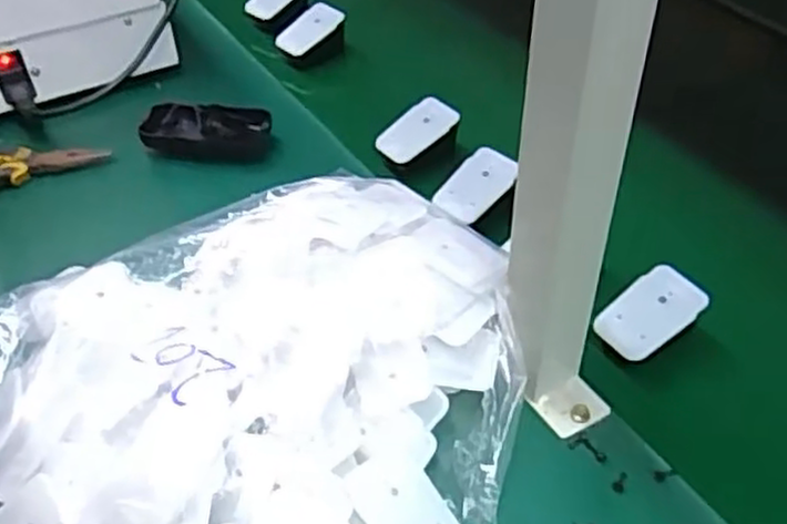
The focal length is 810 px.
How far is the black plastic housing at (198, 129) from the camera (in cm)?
70.7
